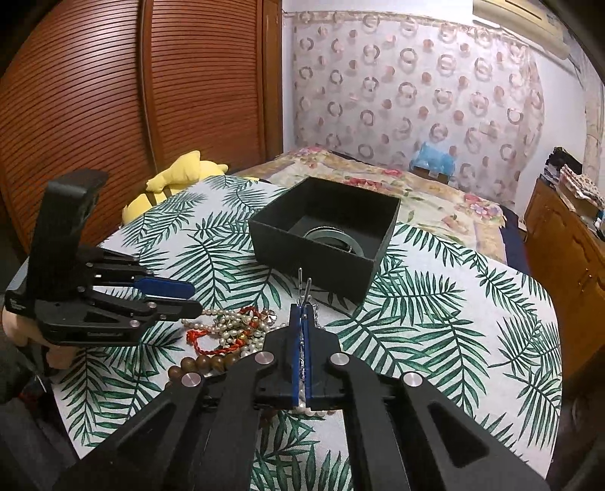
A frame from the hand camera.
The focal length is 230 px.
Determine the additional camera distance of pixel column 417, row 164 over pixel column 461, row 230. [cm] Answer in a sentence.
Depth-wise, pixel column 417, row 164 exceeds pixel column 461, row 230 by 84.5 cm.

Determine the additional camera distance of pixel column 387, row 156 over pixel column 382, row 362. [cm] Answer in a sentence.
Depth-wise, pixel column 387, row 156 exceeds pixel column 382, row 362 by 168.4 cm.

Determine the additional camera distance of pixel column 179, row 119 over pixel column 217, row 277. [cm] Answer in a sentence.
Depth-wise, pixel column 179, row 119 exceeds pixel column 217, row 277 by 55.2 cm.

